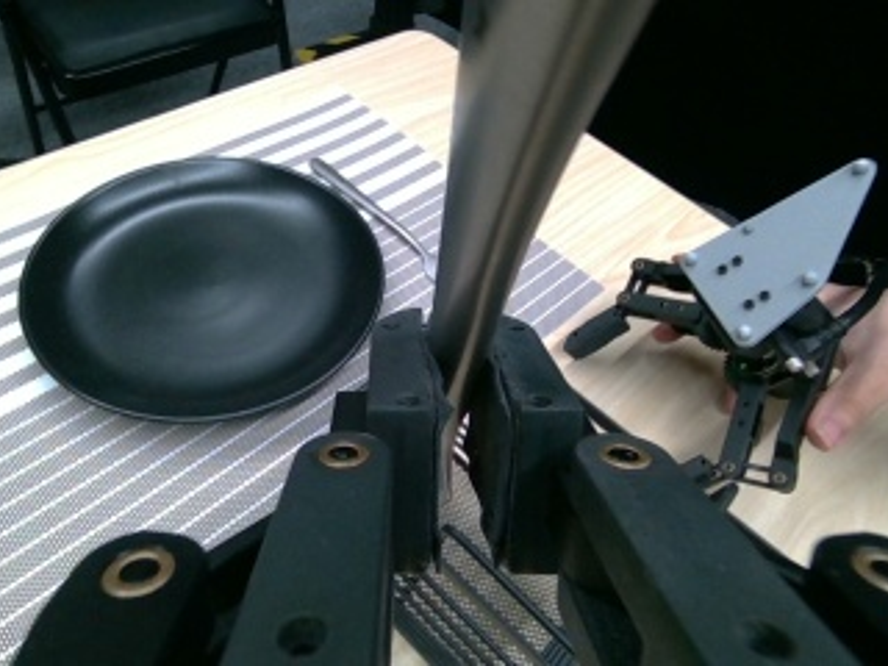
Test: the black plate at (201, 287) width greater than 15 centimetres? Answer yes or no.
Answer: Yes.
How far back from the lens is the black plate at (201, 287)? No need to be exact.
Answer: Around 38 centimetres.
